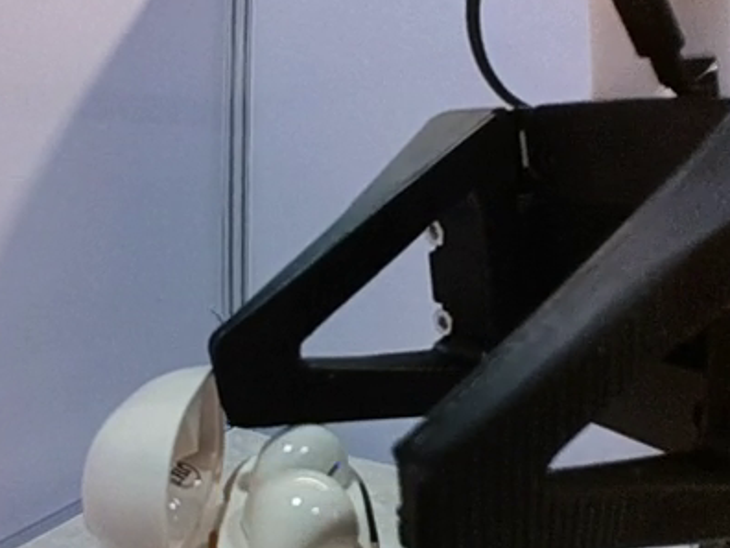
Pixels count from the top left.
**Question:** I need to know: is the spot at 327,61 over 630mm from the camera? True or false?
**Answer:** true

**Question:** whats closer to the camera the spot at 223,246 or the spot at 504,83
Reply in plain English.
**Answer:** Closer: the spot at 504,83

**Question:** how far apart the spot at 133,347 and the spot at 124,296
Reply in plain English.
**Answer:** I'd say 76mm.

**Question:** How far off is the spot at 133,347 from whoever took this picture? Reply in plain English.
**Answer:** That's 805mm.

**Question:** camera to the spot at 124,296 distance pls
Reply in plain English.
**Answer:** Estimated at 781mm.

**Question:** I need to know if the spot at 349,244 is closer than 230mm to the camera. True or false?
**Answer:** true

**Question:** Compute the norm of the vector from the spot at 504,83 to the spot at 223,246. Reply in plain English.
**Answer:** roughly 498mm

